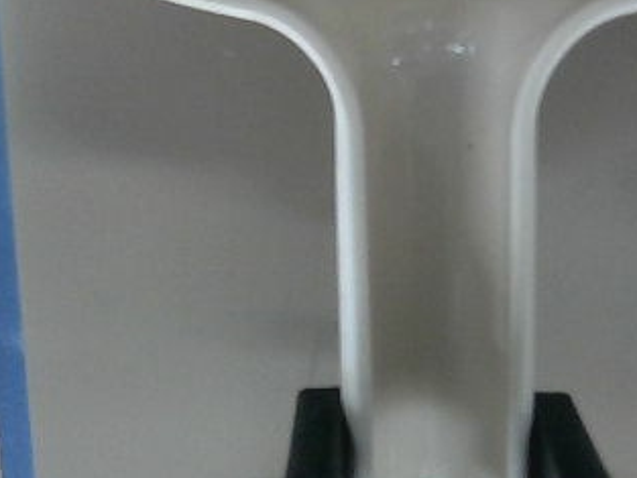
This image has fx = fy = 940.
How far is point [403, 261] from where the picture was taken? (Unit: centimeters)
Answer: around 14.7 cm
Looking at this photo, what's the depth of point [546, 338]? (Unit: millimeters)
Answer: around 236 mm
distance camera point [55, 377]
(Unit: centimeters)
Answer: around 25.6 cm
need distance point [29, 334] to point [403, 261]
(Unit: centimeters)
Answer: around 14.0 cm
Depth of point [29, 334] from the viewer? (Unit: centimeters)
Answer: around 25.2 cm
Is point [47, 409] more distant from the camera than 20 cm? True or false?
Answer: true
